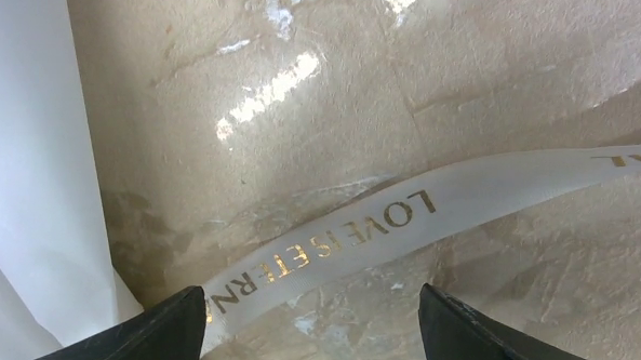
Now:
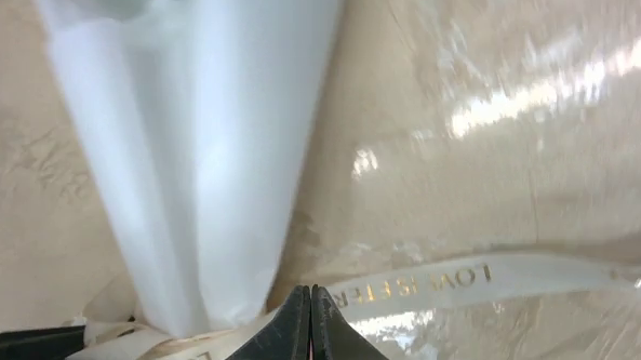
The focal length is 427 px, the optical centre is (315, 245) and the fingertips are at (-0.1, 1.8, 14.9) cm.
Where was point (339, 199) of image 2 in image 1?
[165, 165]
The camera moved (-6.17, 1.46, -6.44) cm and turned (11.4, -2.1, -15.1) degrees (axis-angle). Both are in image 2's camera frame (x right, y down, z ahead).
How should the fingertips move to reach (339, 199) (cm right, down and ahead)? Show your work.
In image 1: (165, 165)
Lens distortion: small
With the camera's turn undone = (165, 165) rotated by (-11.4, 2.1, 15.1) degrees = (200, 218)
Parallax in x = 200 − 339 = -139 px
Pixels from centre = 200 − 315 = -115 px
Depth = (focal length × move right − pixels from centre × move ahead) ÷ parallax = (427 × (-6.17) − (-115) × (-6.44)) ÷ (-139) = (-2634.59 − 740.6) ÷ (-139) = -3375.19 ÷ (-139) = 24.3 cm
Right of the camera = (x − centre x) × depth ÷ focal length = (339 − 315) × 24.3 ÷ 427 = 1.4 cm
Down from the camera = (y − centre y) × depth ÷ focal length = (199 − 245) × 24.3 ÷ 427 = -2.6 cm
From the fingertips = (right, down, depth) − fingertips = (1.4, -2.6, 24.3) − (-0.1, 1.8, 14.9) = (1.5, -4.4, 9.4) cm
Between the fingers? no
